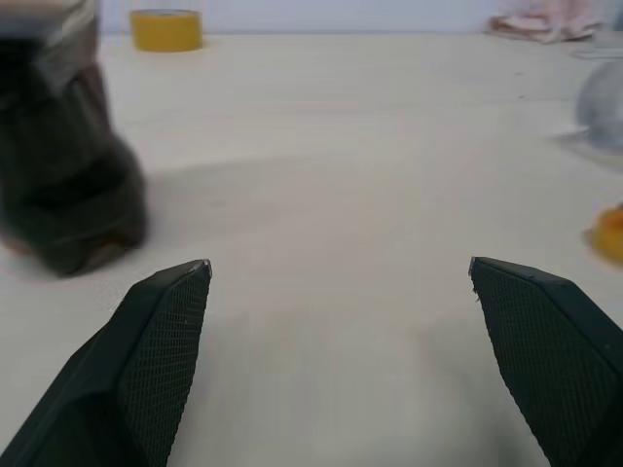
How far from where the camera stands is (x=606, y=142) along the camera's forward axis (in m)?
0.268

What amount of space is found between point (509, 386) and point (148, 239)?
0.145 metres

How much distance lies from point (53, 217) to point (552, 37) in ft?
2.514

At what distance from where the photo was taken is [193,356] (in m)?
0.089

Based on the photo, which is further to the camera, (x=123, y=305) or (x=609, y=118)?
(x=609, y=118)

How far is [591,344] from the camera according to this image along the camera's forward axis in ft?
0.201

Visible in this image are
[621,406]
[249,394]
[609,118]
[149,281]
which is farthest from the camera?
[609,118]

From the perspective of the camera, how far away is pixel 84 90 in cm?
12.1

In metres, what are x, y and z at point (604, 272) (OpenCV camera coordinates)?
(0.131, 0.017, 0.169)

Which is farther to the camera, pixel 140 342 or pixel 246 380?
pixel 246 380

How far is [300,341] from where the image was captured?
0.414 feet

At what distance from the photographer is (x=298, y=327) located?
0.130 m

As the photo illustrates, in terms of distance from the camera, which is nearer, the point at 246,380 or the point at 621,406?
the point at 621,406

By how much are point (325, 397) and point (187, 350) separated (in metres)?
0.048

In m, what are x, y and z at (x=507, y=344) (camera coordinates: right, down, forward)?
(0.044, 0.024, 0.085)

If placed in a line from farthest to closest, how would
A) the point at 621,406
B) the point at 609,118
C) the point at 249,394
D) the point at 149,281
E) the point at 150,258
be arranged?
the point at 609,118 → the point at 150,258 → the point at 249,394 → the point at 149,281 → the point at 621,406

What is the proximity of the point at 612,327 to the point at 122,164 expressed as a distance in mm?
153

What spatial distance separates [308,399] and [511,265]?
0.066 m

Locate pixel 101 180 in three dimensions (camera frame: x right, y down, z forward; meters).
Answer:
(-0.074, -0.019, 0.136)

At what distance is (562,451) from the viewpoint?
6.7 centimetres

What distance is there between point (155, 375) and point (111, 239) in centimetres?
10.0

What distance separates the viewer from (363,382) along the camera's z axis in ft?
0.380

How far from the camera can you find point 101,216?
0.140 m
